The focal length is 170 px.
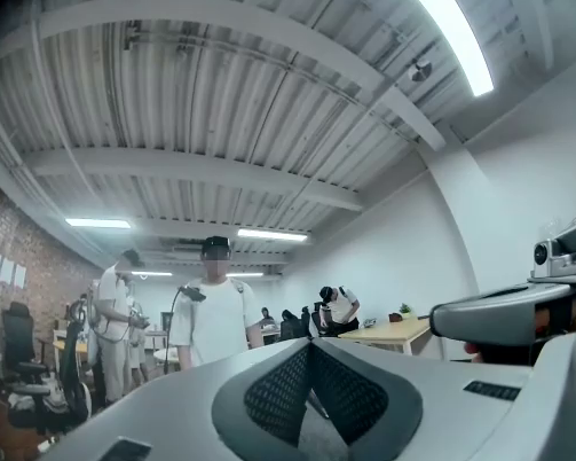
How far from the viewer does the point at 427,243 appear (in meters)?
1.791

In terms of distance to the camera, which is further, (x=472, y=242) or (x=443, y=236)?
(x=443, y=236)

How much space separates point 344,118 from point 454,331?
2103 mm

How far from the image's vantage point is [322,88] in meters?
1.381

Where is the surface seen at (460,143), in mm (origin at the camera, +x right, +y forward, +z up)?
(1926, 1328, 1083)

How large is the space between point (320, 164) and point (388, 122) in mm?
1022

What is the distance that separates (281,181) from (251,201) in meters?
0.865

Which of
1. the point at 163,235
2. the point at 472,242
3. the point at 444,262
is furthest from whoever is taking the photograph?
the point at 163,235

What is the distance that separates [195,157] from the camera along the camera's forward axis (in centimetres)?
190.3

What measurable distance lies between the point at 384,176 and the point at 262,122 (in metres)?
1.988

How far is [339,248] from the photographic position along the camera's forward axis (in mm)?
3344

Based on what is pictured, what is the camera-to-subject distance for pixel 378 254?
2.486 metres

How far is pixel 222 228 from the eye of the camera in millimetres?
3485

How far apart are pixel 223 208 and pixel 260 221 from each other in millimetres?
825

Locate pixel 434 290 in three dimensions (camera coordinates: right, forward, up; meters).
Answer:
(1.797, 1.594, -0.716)

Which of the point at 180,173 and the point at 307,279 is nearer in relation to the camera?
the point at 180,173

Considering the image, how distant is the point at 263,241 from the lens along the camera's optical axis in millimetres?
4370

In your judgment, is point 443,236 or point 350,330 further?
point 350,330

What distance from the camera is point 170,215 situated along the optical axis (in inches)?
117.74

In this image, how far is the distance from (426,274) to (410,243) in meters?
0.483

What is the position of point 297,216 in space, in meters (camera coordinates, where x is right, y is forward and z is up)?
(0.183, 3.539, 0.295)

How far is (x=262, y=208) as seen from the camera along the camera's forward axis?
3.149m

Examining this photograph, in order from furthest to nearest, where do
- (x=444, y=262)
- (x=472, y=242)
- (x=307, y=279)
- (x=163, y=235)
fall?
(x=307, y=279), (x=163, y=235), (x=444, y=262), (x=472, y=242)
